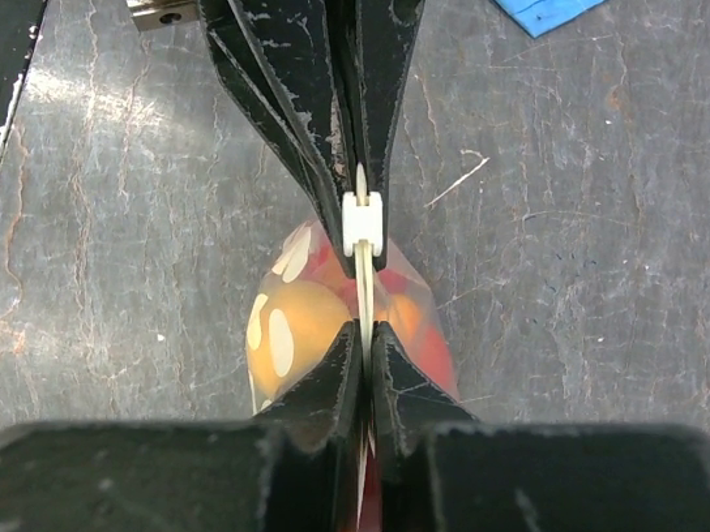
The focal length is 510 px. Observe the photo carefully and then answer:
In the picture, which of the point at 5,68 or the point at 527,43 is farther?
the point at 527,43

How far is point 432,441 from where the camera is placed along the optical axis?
0.036 metres

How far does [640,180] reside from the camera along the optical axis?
44.4 cm

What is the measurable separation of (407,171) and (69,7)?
0.258 m

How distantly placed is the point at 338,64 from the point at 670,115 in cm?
45.2

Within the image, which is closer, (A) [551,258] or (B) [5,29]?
(B) [5,29]

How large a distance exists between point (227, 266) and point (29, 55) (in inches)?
7.41

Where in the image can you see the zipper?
(367,275)

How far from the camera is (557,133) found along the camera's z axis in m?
0.426

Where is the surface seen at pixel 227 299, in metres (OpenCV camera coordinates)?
(-0.091, 0.024, 0.368)

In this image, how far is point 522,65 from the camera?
41.8 cm

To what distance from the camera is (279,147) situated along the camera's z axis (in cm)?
15.8

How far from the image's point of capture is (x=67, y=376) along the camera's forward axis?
346 millimetres

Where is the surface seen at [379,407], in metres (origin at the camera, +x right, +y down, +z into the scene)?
(0.004, 0.024, 0.086)

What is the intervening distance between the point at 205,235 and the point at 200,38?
140mm

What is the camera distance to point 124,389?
1.159 ft

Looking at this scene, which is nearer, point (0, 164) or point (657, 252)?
point (0, 164)

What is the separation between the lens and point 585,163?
0.431 metres

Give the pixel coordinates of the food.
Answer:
(302, 334)
